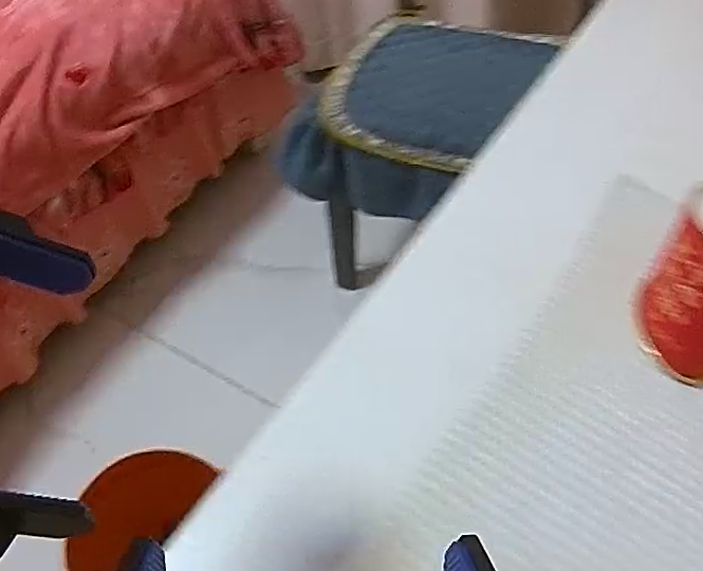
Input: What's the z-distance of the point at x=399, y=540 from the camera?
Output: 10.0 inches
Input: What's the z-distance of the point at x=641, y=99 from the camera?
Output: 18.0 inches
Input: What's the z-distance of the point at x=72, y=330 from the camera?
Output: 49.5 inches
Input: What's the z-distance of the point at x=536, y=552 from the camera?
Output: 9.7 inches
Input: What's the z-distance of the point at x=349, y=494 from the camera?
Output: 10.6 inches
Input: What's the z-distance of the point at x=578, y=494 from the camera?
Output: 10.3 inches
